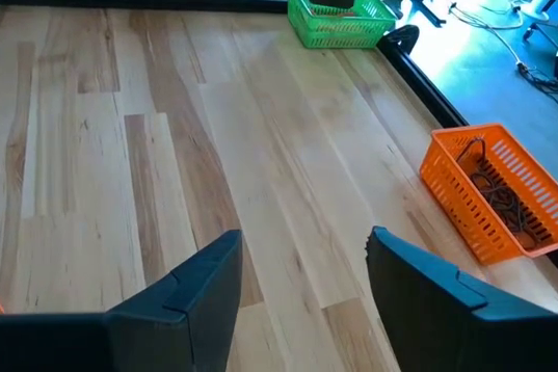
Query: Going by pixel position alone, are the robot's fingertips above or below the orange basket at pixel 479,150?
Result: below
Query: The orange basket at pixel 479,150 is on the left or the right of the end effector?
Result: right
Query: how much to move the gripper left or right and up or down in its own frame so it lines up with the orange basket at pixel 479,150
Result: 23.6 centimetres to the right, 4.9 centimetres down
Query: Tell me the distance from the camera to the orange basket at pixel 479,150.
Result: about 40.9 centimetres
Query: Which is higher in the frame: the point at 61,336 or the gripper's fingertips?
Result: the gripper's fingertips
